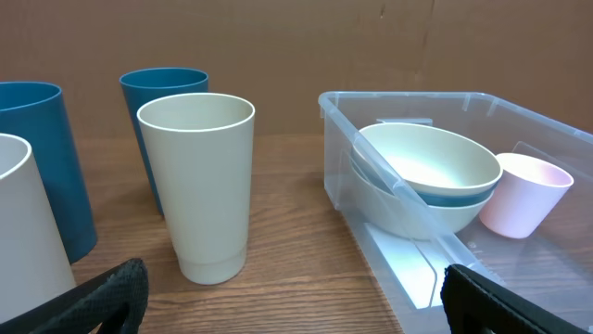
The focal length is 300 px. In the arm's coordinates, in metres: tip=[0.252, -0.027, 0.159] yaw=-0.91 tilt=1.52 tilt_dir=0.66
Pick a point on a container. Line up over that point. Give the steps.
Container: pixel (540, 264)
Spot straight below the gripper: below the picture
Gap right in the picture ≈ 0.286 m
Gap up in the picture ≈ 0.176 m
Picture right, in the arm's axes = (cos(yaw), sin(yaw)) = (cos(-0.91), sin(-0.91)) = (0.614, -0.790)
Picture up, in the arm's axes = (-sin(yaw), cos(yaw)) = (0.790, 0.614)
Move = gap right × picture right + gap up × picture up = 0.286 × (0.614, -0.790) + 0.176 × (0.790, 0.614) = (0.315, -0.118) m
Goal = tip + move = (0.252, -0.027) + (0.315, -0.118) = (0.567, -0.145) m
Distance to move = √(0.315² + (-0.118)²) = 0.336 m
Already lined up (within 0.02 m)? 0.336 ≥ 0.02, so no
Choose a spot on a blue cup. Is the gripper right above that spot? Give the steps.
Blue cup: pixel (33, 117)
Spot straight below the gripper: below the picture
Gap right in the picture ≈ -0.205 m
Gap up in the picture ≈ 0.154 m
Picture right, in the arm's axes = (cos(yaw), sin(yaw)) = (cos(-0.91), sin(-0.91)) = (0.614, -0.790)
Picture up, in the arm's axes = (-sin(yaw), cos(yaw)) = (0.790, 0.614)
Move = gap right × picture right + gap up × picture up = -0.205 × (0.614, -0.790) + 0.154 × (0.790, 0.614) = (-0.004, 0.257) m
Goal = tip + move = (0.252, -0.027) + (-0.004, 0.257) = (0.248, 0.230) m
Distance to move = √((-0.004)² + 0.257²) = 0.257 m
Lined up (within 0.02 m)? 0.257 ≥ 0.02, so no
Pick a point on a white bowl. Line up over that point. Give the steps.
White bowl: pixel (447, 166)
Spot straight below the gripper: below the picture
Gap right in the picture ≈ 0.208 m
Gap up in the picture ≈ 0.287 m
Picture right, in the arm's axes = (cos(yaw), sin(yaw)) = (cos(-0.91), sin(-0.91)) = (0.614, -0.790)
Picture up, in the arm's axes = (-sin(yaw), cos(yaw)) = (0.790, 0.614)
Move = gap right × picture right + gap up × picture up = 0.208 × (0.614, -0.790) + 0.287 × (0.790, 0.614) = (0.354, 0.012) m
Goal = tip + move = (0.252, -0.027) + (0.354, 0.012) = (0.606, -0.015) m
Distance to move = √(0.354² + 0.012²) = 0.354 m
Already lined up (within 0.02 m)? 0.354 ≥ 0.02, so no
